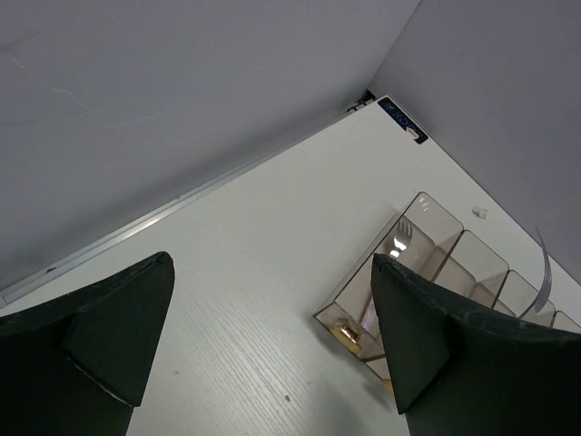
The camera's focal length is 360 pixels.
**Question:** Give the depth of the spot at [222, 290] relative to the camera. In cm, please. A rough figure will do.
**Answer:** 42 cm

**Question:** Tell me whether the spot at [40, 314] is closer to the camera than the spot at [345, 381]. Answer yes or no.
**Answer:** yes

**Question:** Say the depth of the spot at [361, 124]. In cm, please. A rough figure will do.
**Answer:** 61 cm

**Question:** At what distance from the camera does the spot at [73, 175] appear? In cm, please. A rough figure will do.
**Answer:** 33 cm

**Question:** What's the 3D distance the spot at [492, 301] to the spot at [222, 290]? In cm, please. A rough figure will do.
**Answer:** 34 cm

